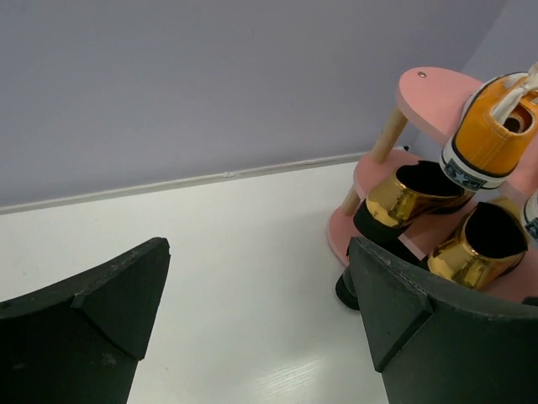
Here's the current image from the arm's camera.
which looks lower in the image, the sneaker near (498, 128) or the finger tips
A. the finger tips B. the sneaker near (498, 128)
A

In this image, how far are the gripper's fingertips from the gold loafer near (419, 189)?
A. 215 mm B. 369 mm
B

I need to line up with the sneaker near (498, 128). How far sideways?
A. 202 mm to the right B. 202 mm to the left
A

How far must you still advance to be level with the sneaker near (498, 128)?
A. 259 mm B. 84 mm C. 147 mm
C

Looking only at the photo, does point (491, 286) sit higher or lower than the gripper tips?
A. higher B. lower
B

